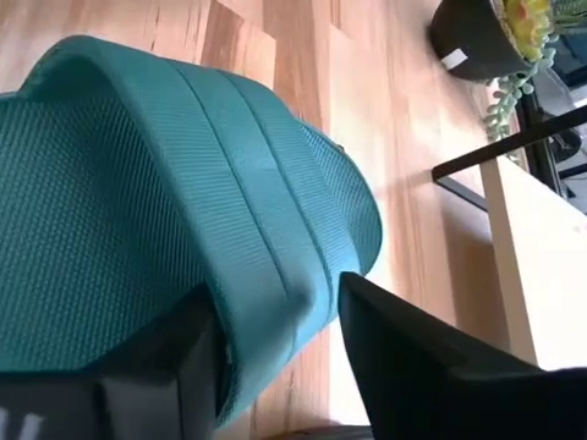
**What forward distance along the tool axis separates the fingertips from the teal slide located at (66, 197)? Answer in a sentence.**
The forward offset of the teal slide located at (66, 197) from the gripper's fingertips along the gripper's axis is 1.6 centimeters.

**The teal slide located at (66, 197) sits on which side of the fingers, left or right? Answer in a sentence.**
The side of the gripper that the teal slide located at (66, 197) is on is the left.

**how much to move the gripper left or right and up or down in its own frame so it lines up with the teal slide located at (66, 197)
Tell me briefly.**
It's 6.5 centimeters left and 2.1 centimeters up.

